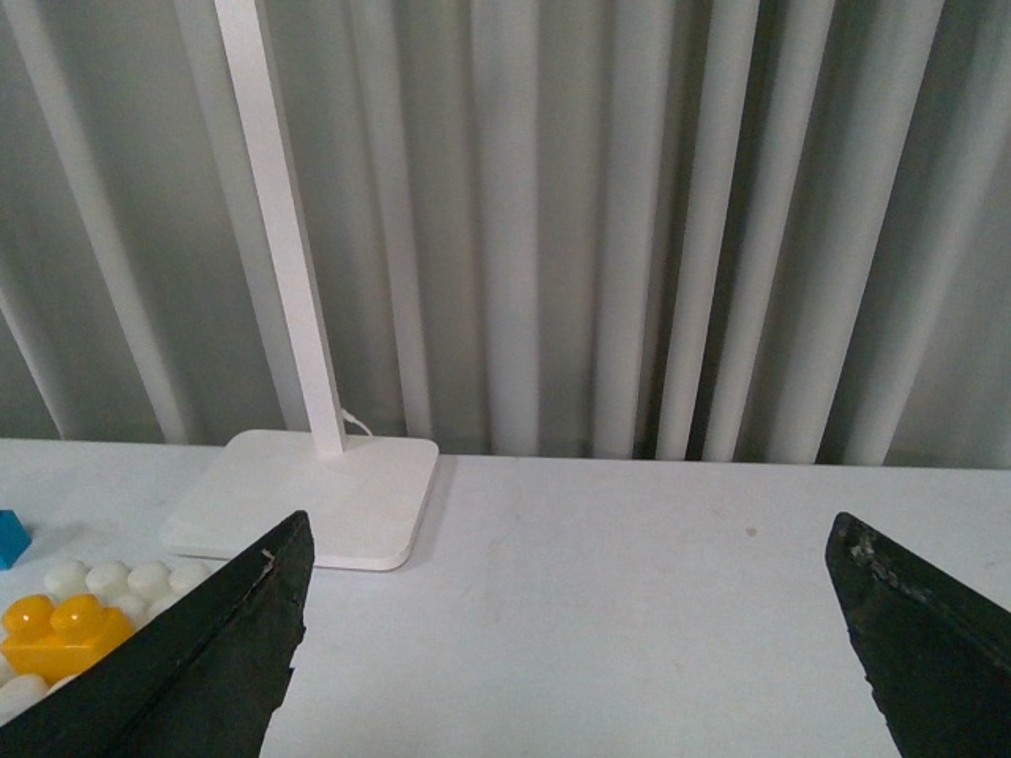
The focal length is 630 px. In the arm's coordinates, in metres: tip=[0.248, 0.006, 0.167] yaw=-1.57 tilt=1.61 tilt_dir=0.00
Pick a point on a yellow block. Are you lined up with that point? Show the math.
Yellow block: at (62, 629)
Spot straight below the gripper: below the image
Offset right in the image ≈ -0.286 m
Offset up in the image ≈ 0.190 m
Image right, in the arm's axes = (cos(yaw), sin(yaw)) = (cos(-1.57), sin(-1.57)) = (0.001, -1.000)
Image up, in the arm's axes = (-sin(yaw), cos(yaw)) = (1.000, 0.001)
Move = offset right · image right + offset up · image up = -0.286 · (0.001, -1.000) + 0.190 · (1.000, 0.001) = (0.190, 0.286) m
Target = tip + move = (0.248, 0.006) + (0.190, 0.286) = (0.438, 0.292) m
Distance to move = √(0.190² + 0.286²) = 0.343 m
Lined up (within 0.02 m)? 0.343 ≥ 0.02, so no
